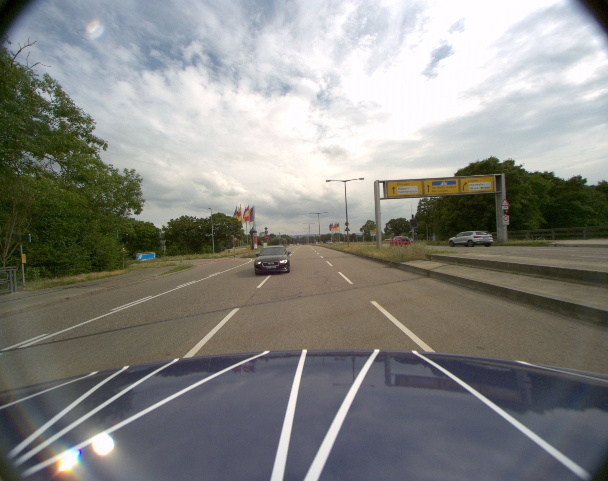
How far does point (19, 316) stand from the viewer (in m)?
6.12

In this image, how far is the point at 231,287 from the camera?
28.0ft

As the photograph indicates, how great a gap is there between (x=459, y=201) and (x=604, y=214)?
33219mm

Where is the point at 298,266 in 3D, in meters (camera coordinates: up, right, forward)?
(-1.59, -0.42, 14.35)

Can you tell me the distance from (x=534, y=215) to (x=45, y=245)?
172ft

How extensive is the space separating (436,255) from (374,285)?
260 inches

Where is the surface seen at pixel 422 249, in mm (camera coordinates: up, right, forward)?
(-404, 7229, 13179)

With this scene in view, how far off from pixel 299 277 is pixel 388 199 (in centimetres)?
1517

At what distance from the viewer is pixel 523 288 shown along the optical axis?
564 centimetres

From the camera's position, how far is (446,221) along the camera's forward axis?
34.1m

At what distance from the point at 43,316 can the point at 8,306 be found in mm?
2336

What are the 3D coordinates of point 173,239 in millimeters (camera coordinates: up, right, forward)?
(926, -36702, 59576)

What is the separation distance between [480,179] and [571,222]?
29.1 metres

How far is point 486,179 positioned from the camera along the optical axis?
21.0m

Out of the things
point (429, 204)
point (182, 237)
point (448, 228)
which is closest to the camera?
point (448, 228)

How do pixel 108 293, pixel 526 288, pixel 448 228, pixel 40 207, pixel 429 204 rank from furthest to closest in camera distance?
1. pixel 429 204
2. pixel 448 228
3. pixel 40 207
4. pixel 108 293
5. pixel 526 288

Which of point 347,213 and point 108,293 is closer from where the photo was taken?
point 108,293

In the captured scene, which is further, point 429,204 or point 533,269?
point 429,204

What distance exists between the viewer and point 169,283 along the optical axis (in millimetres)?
10977

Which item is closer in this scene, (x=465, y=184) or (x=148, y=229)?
(x=465, y=184)

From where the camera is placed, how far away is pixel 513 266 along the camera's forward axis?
730 cm

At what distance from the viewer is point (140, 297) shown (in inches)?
313

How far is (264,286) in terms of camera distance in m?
8.31
